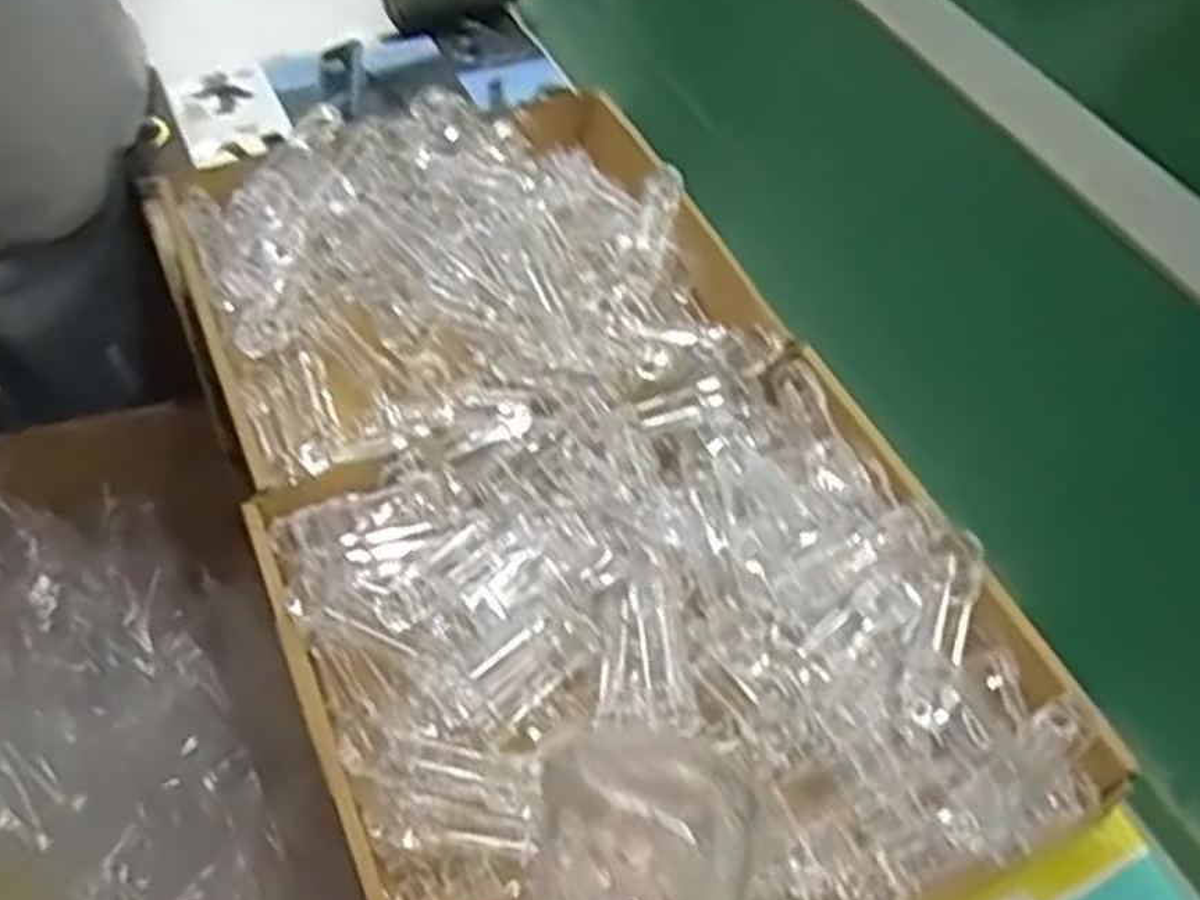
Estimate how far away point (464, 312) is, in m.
0.599
